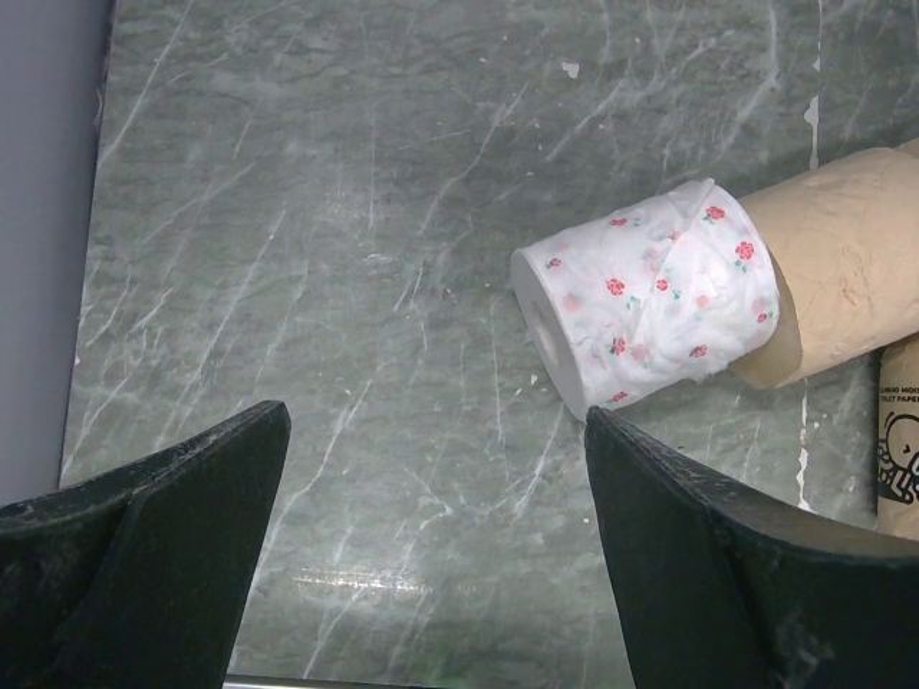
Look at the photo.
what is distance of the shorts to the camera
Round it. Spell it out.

no shorts visible

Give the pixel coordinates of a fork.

no fork visible

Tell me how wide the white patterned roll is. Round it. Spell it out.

fourteen centimetres

